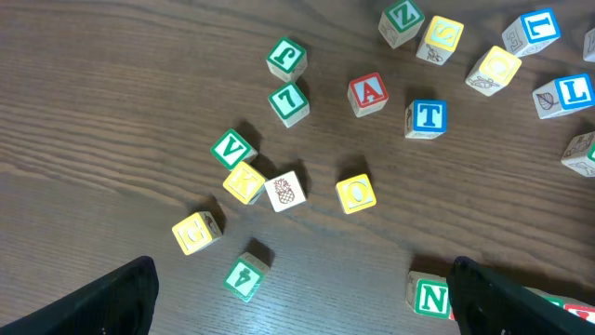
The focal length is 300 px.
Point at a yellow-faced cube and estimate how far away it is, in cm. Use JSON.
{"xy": [354, 189], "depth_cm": 27.5}
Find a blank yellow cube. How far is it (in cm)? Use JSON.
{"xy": [197, 232], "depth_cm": 28.1}
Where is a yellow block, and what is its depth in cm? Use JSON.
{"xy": [500, 64], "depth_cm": 27.9}
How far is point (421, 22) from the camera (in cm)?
29.4
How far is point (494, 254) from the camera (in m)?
0.288
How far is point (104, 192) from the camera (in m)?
0.325
